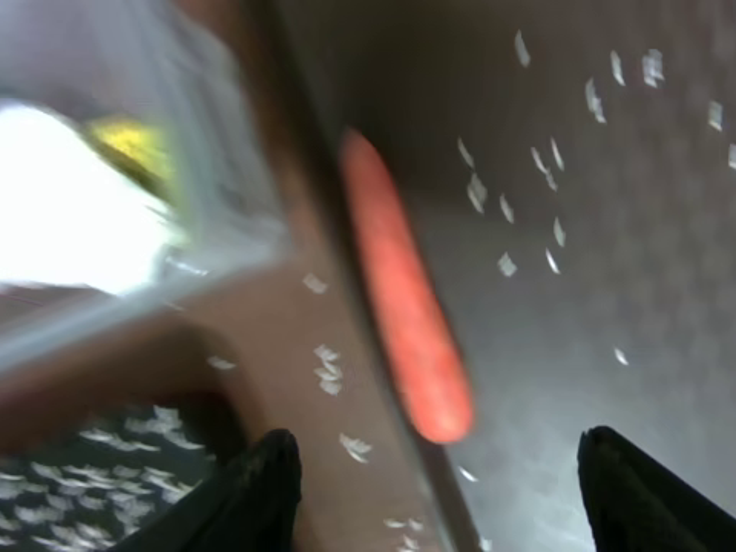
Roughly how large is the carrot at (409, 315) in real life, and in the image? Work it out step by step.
Actual size ≈ 14.3 cm
Endpoints: (349, 134), (451, 441)
Apparent size = √((451 - 349)² + (441 - 134)²) = 324 px
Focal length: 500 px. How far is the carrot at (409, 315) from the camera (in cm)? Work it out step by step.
Distance = focal length · actual size / apparent size = 500 · 14.3 / 324 = 22.1 cm
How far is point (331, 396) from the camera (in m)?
0.238
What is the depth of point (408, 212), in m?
0.228
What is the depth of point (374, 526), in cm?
23.9
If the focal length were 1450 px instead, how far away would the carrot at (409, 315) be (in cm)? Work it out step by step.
Distance = focal length · actual size / apparent size = 1450 · 14.3 / 324 = 64.0 cm
